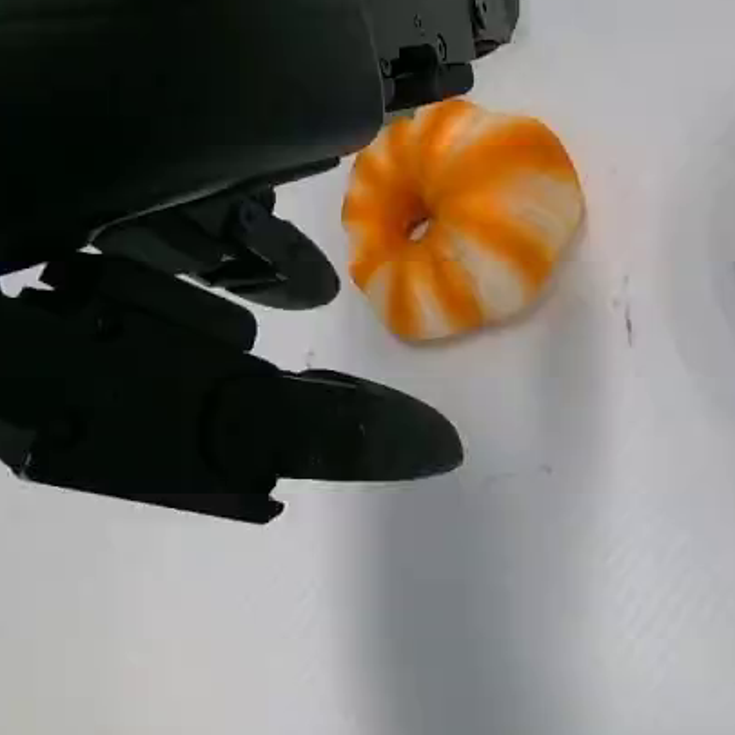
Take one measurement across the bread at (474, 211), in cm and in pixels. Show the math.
True span ≈ 10.6 cm
Edge pixels: (349, 250), (580, 179)
Apparent span = sqrt((580 - 349)^2 + (250 - 179)^2) = 242 px
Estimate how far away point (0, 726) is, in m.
0.317
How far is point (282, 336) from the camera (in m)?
0.345
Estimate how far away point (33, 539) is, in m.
0.350
